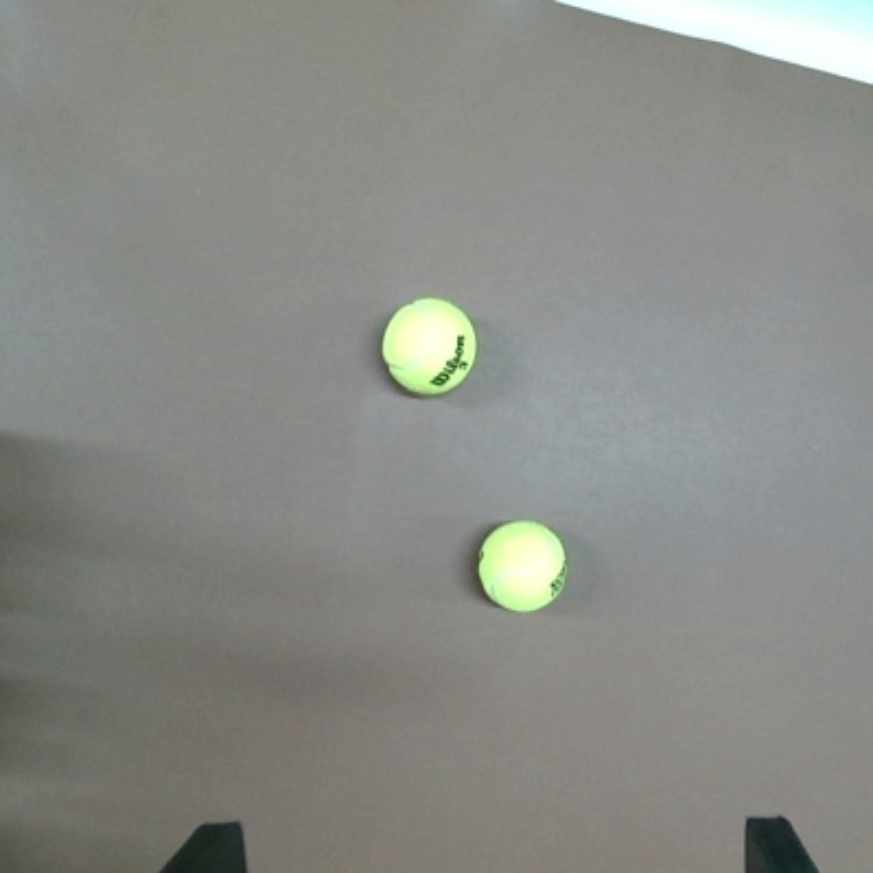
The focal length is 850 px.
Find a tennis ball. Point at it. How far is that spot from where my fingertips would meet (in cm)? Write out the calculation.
Where the fingertips would meet: pixel (496, 834), depth ~ 16.4 cm
Tennis ball: pixel (427, 342), depth ~ 59.6 cm
Forward = object depth - fingertip depth = 59.6 - 16.4 = 43.2 cm
Right of the fingertips ~ -7.7 cm
Down from the fingertips ~ -18.9 cm
Straight-line distance = sqrt(forward**2 + right**2 + down**2) = sqrt(43.2**2 + (-7.7)**2 + (-18.9)**2) = 47.8 cm
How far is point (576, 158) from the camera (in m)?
0.66
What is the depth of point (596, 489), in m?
0.68
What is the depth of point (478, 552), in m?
0.67
